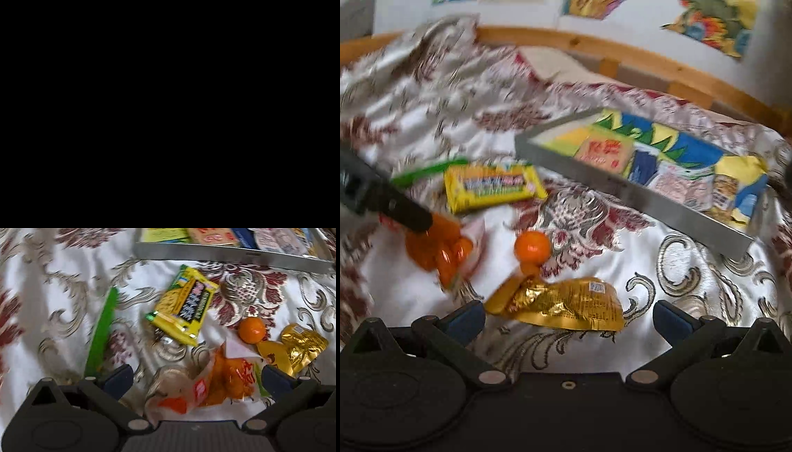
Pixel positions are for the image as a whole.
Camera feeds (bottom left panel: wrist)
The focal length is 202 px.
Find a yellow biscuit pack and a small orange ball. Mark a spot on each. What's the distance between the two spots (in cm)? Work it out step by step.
Yellow biscuit pack: pixel (185, 306), depth ≈ 21.9 cm
Small orange ball: pixel (252, 330), depth ≈ 24.2 cm
Gap in the image plane ≈ 8.5 cm
Depth gap = 24.2 - 21.9 = 2.3 cm
Distance = √(gap in the image plane² + depth gap²) = √(8.5² + 2.3²) = 8.8 cm
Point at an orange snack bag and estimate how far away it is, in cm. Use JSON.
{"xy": [217, 387], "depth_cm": 18.7}
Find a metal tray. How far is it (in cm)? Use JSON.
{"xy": [234, 257], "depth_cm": 30.6}
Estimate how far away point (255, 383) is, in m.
0.199
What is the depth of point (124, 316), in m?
0.216
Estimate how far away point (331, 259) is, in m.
0.314
